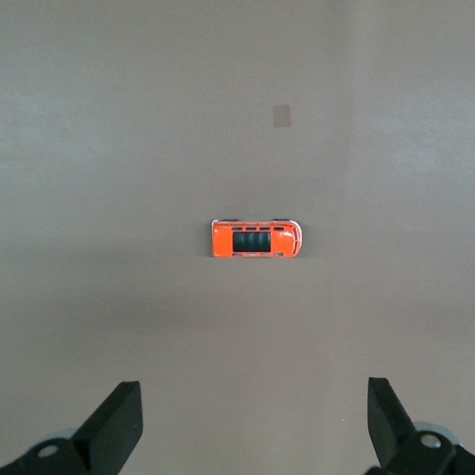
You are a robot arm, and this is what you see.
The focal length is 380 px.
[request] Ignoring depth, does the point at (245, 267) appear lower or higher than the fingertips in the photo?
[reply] Higher.
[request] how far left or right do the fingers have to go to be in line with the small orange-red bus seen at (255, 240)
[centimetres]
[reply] left: 2.4
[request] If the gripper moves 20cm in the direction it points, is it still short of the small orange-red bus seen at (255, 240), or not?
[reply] Yes.
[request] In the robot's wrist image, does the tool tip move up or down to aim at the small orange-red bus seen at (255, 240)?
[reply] up
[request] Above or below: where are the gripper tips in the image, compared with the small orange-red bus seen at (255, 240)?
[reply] Below.
